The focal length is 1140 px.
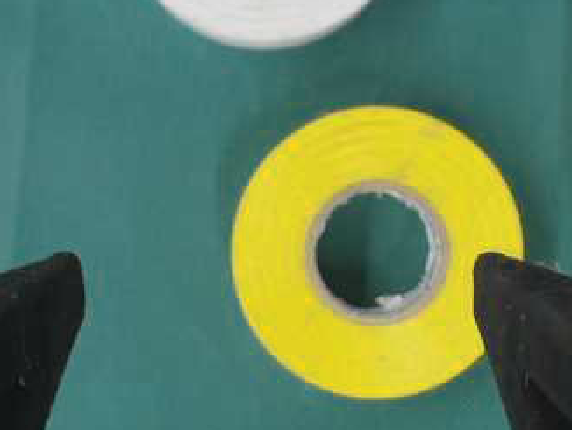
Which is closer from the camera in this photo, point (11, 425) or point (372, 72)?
point (11, 425)

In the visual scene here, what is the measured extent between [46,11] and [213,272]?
7.9 centimetres

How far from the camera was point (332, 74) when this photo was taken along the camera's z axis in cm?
29.4

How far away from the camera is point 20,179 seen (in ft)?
0.96

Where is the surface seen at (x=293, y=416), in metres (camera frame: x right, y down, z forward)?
(0.002, 0.053, 0.299)

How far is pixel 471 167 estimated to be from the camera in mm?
282

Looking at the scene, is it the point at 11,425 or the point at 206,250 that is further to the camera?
the point at 206,250

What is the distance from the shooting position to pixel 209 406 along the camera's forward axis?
0.980 feet

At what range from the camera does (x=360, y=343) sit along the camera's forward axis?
286 millimetres

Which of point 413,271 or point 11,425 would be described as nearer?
point 11,425

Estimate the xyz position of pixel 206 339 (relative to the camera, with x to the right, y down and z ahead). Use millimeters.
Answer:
(-21, 33, 297)

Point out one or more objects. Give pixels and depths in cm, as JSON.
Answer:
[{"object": "yellow roll", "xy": [374, 253], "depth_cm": 29.7}]

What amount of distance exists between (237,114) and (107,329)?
2.56 inches

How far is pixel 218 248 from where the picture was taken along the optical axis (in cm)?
29.6

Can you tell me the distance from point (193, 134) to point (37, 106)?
40mm

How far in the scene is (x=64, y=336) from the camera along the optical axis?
14.6 cm

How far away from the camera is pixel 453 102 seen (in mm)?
295

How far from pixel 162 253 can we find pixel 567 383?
0.635 feet
